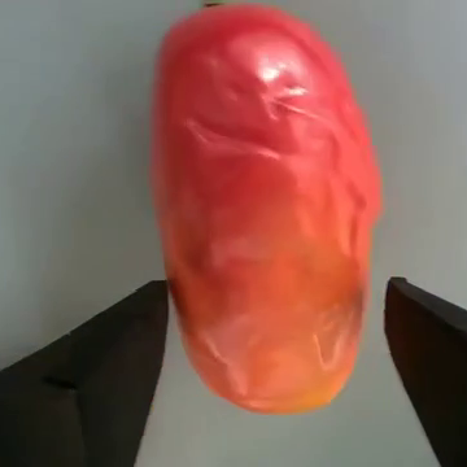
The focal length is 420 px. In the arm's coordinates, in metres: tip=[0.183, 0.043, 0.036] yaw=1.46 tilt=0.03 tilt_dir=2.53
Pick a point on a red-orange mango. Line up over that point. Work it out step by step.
Red-orange mango: pixel (267, 208)
Where the gripper would land: (285, 301)
Offset right in the picture ≈ -0.006 m
Offset up in the picture ≈ 0.026 m
Picture right, in the arm's axes = (cos(yaw), sin(yaw)) = (cos(1.46), sin(1.46)) = (0.111, 0.994)
Picture up, in the arm's axes = (-sin(yaw), cos(yaw)) = (-0.994, 0.111)
Move = offset right × picture right + offset up × picture up = -0.006 × (0.111, 0.994) + 0.026 × (-0.994, 0.111) = (-0.027, -0.003) m
New position = tip + move = (0.183, 0.043) + (-0.027, -0.003) = (0.156, 0.040) m
Distance to move = √((-0.027)² + (-0.003)²) = 0.027 m
Lined up to begin with (within 0.02 m)? 0.027 ≥ 0.02, so no
